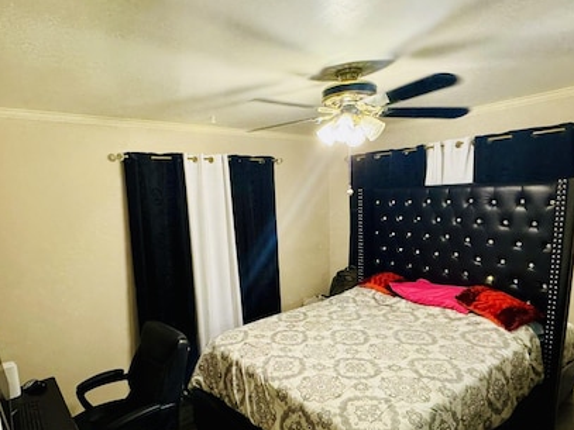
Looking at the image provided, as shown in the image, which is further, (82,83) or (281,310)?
(281,310)

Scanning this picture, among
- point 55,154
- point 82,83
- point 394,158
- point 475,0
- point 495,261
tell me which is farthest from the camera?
point 394,158

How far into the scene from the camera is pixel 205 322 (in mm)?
2980

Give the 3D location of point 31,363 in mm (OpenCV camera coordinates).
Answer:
(-1828, 1057, 2175)

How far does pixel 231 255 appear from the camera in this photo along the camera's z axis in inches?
126

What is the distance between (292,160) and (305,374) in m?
2.48

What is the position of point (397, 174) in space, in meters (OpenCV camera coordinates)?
(1.03, -0.36, 3.53)

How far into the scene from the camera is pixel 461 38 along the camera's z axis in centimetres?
171

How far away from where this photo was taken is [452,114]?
2.12 meters

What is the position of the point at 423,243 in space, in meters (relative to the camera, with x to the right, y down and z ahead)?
(1.22, 0.29, 3.27)

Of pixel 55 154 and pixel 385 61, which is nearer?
pixel 385 61

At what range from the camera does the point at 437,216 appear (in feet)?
10.5

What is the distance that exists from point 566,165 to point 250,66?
2.32 metres

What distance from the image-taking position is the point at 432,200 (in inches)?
127

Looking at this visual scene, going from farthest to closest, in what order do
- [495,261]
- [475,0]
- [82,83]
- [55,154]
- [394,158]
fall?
1. [394,158]
2. [495,261]
3. [55,154]
4. [82,83]
5. [475,0]

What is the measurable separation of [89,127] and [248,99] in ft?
3.95

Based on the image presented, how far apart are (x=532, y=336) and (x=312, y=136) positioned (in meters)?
2.63

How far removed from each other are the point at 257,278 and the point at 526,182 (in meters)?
2.32

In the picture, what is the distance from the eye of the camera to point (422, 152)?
3.37m

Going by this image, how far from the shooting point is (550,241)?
2537mm

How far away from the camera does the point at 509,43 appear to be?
180cm

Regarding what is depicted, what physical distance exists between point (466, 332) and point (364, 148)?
220 centimetres

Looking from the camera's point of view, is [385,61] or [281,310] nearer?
[385,61]
